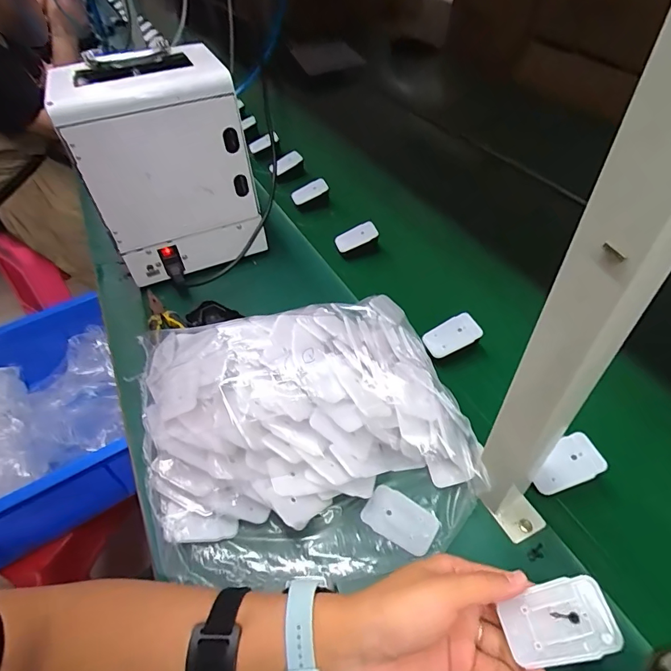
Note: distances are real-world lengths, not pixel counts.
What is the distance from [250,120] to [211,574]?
38.82 inches

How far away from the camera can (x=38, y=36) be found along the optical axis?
1170mm

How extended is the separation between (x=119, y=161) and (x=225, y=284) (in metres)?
0.243

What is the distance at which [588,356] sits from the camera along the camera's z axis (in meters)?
0.257

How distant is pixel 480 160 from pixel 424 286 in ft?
0.993

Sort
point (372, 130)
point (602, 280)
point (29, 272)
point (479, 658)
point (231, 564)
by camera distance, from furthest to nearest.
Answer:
point (372, 130), point (29, 272), point (231, 564), point (479, 658), point (602, 280)

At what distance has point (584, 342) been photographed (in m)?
0.250

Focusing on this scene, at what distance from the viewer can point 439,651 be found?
1.020ft

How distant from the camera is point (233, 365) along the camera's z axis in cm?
44.8

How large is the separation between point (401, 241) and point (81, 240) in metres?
0.951

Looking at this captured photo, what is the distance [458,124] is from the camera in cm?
156.4

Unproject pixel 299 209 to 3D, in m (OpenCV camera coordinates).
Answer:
(-0.070, -0.245, 0.843)

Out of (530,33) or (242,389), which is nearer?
(242,389)

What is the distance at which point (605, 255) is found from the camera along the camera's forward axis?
217 mm

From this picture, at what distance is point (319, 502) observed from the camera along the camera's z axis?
421 mm

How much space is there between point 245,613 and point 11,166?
4.193ft

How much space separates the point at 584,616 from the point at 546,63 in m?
1.645

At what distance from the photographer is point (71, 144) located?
52.0 centimetres

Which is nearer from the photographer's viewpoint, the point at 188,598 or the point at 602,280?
the point at 602,280

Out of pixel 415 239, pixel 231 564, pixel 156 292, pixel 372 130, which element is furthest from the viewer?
pixel 372 130

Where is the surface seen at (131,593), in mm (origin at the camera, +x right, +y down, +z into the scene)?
(-160, 203, 341)

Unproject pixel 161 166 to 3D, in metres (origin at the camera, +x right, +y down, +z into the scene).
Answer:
(-0.228, -0.221, 0.569)

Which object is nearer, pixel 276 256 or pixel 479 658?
pixel 479 658
